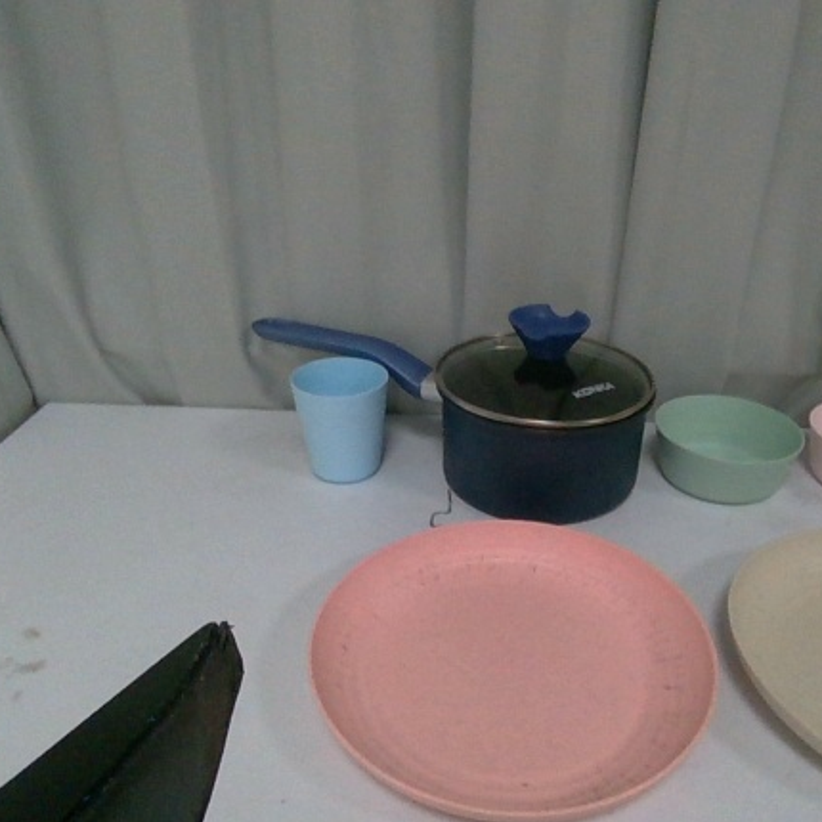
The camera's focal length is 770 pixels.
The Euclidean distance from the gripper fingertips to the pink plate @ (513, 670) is 0.357 m.
